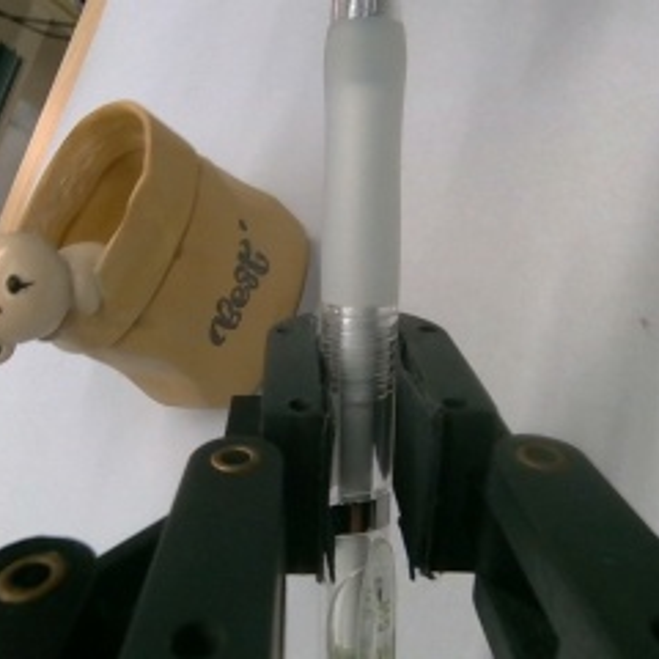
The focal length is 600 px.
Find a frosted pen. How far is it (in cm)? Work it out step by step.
Location: (366, 34)
Edges: (322, 327), (394, 328)
Size in the image = √((394 - 322)² + (328 - 327)²) = 72 px
Real size ≈ 1.0 cm
Depth = focal length × real size / size in the image = 600 × 1.0 / 72 = 8.3 cm
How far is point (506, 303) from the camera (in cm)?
16.7
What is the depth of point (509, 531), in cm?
6.4
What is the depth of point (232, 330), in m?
0.190
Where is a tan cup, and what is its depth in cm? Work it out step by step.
Location: (204, 262)
Edges: (104, 360), (215, 168)
Size in the image = √((215 - 104)² + (360 - 168)²) = 222 px
Real size ≈ 6.8 cm
Depth = focal length × real size / size in the image = 600 × 6.8 / 222 = 18.4 cm
